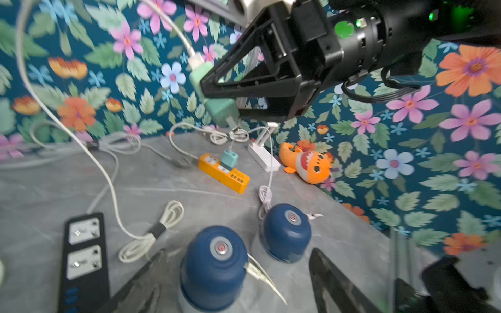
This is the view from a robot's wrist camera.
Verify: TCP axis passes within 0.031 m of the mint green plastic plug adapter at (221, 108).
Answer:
no
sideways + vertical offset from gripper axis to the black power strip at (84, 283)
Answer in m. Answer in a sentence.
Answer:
To line the gripper up with the black power strip at (84, 283) in its own frame, it should move 0.198 m left and 0.143 m down.
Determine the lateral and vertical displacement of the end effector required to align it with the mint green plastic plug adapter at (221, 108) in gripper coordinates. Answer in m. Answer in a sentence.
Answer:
The in-plane displacement from the gripper axis to the mint green plastic plug adapter at (221, 108) amounts to 0.018 m left and 0.056 m up.
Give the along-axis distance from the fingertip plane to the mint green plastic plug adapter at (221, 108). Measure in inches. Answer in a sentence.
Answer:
Depth-wise, along the approach, the mint green plastic plug adapter at (221, 108) lies in front of the fingers by 3.6 in.
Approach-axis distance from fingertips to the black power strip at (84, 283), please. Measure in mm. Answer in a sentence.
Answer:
Moving straight along its axis, the tool tip reaches the level of the black power strip at (84, 283) after 67 mm.
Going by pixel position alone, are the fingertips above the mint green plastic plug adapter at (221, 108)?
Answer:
No.
